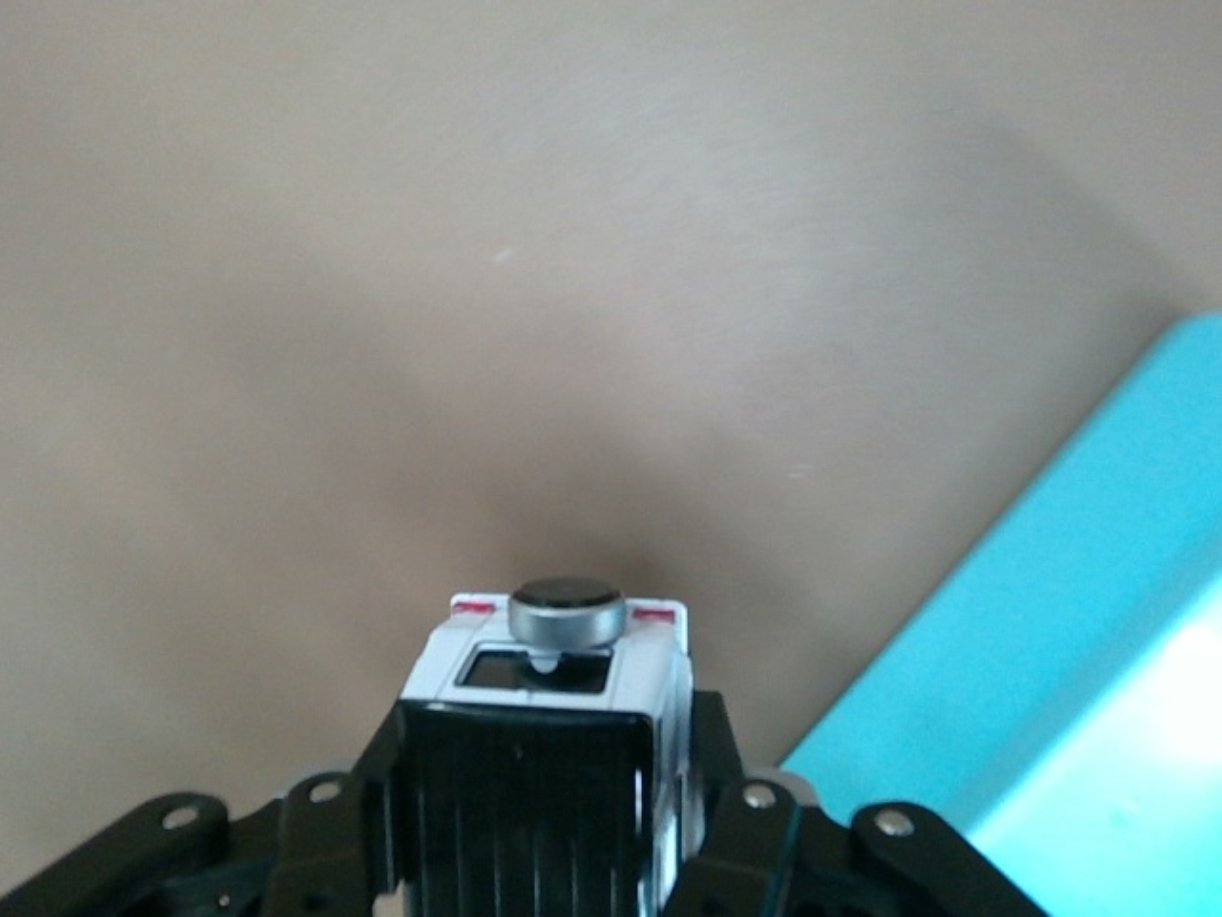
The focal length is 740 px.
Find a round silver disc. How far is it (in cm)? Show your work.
Pixel: (568, 614)
Opposite edges: (508, 614), (625, 614)
Apparent span = 625 - 508 = 117 px
True span ≈ 2.2 cm
Depth = focal length · true span / apparent span = 740 · 2.2 / 117 = 13.9 cm
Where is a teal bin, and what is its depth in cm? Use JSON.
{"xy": [1068, 629], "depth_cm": 19.2}
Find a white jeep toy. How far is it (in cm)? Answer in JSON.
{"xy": [552, 696], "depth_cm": 12.2}
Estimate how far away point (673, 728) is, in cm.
12.9
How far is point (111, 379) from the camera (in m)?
0.25
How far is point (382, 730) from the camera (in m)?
0.14
